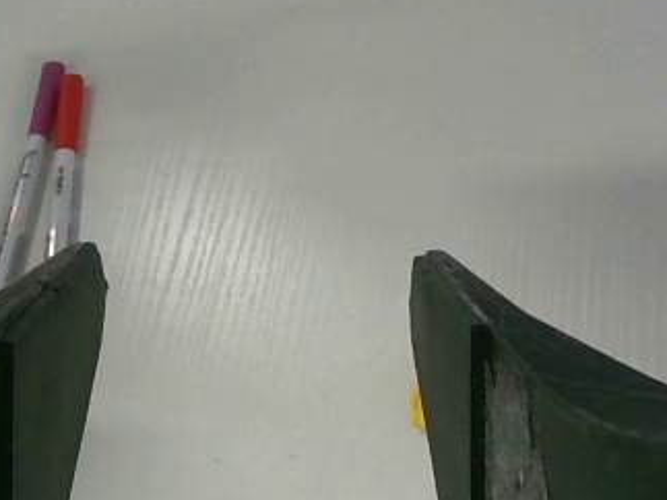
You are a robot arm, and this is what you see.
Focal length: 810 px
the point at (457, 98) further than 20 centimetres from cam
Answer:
Yes.
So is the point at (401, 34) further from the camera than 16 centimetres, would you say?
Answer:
Yes.
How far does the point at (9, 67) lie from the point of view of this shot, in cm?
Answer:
Approx. 42.5 centimetres.
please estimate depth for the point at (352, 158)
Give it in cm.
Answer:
Approx. 35.4 centimetres.
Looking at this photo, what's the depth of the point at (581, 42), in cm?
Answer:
Approx. 34.4 centimetres.
